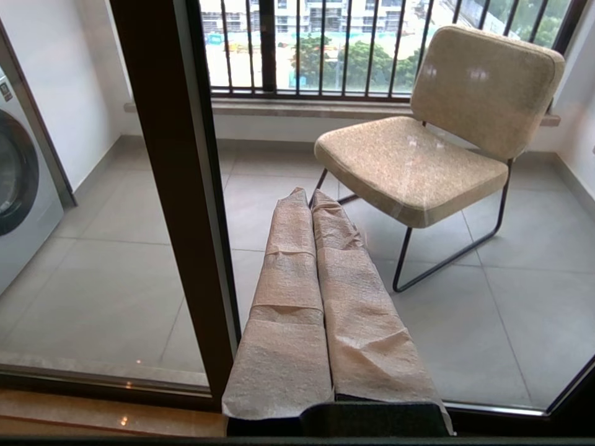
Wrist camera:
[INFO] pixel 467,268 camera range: 164.2 cm
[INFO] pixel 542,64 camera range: 134.5 cm
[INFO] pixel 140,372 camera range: 120.4 cm
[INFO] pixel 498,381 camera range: 128.5 cm
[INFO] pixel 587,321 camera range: 145.9 cm
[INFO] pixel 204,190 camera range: 65.6 cm
